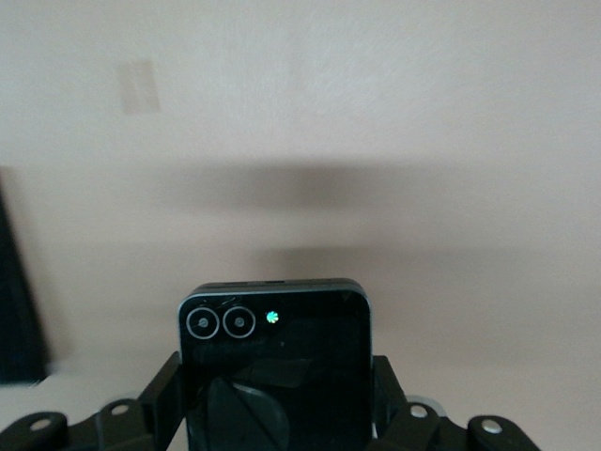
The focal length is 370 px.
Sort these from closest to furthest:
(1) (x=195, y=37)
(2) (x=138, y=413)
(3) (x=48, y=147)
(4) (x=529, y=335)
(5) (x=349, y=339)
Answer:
(2) (x=138, y=413)
(5) (x=349, y=339)
(1) (x=195, y=37)
(3) (x=48, y=147)
(4) (x=529, y=335)

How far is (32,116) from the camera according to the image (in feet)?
0.76

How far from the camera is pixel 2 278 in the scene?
0.824 feet

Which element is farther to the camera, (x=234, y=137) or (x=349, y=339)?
(x=234, y=137)

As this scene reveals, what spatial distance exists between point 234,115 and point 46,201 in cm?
14.4

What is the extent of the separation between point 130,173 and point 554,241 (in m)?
0.29

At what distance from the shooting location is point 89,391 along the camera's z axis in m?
0.29

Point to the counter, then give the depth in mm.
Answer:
[376,113], 225 mm

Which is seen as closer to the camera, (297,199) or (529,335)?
(297,199)

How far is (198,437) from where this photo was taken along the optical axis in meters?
0.14

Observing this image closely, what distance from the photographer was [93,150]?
9.29 inches

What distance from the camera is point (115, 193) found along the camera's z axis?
0.798 ft

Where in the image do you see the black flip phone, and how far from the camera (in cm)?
(272, 366), 13.4 cm

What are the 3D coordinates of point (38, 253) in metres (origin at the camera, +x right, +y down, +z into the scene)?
(-0.189, 0.017, 0.257)

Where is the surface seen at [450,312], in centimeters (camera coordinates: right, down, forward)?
(10.5, 5.9, 26.0)

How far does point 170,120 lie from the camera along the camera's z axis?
0.23 meters

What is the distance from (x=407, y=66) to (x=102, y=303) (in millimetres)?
263

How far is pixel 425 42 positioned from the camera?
0.21 meters

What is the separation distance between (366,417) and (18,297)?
25.8 centimetres
